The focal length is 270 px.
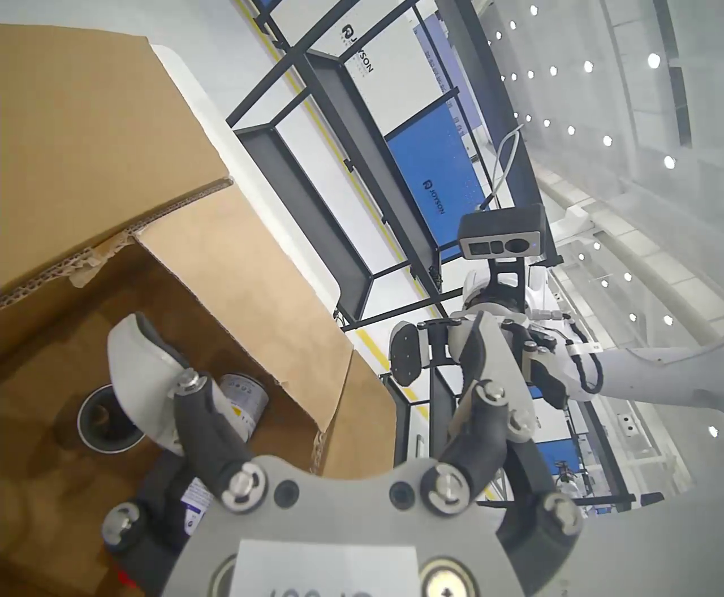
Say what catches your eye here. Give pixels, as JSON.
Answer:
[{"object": "high white ceiling", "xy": [623, 112]}]

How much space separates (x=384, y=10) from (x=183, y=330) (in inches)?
115.69

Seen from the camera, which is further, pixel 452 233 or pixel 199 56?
pixel 452 233

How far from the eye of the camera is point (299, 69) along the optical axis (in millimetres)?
606

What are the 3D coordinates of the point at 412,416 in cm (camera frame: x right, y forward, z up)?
(49.5, 200.2, -84.5)

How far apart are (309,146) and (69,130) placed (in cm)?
256.1

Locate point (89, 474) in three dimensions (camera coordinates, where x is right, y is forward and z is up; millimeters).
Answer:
(-219, 211, -146)

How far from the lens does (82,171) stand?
5.61 inches

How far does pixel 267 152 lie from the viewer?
3.298ft

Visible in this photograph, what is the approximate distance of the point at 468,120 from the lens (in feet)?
7.76

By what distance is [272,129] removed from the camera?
104.1 centimetres

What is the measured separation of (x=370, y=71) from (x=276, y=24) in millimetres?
917

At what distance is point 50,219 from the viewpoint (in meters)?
0.13

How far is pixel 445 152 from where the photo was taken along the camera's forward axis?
254.9cm

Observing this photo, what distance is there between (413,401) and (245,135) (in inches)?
78.25

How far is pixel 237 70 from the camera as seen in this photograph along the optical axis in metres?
1.75

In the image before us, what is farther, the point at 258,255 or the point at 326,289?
the point at 326,289

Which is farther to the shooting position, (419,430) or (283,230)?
(419,430)
